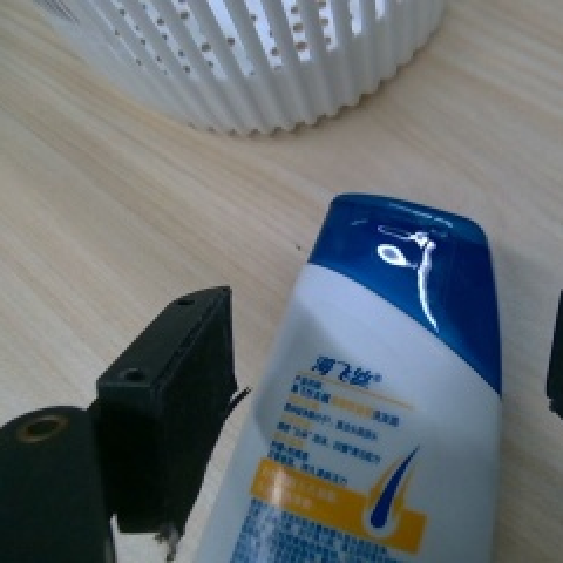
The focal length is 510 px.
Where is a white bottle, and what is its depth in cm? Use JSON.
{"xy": [362, 484], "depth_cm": 9.9}
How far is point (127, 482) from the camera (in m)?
0.07
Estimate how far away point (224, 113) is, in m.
0.15
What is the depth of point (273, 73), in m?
0.14
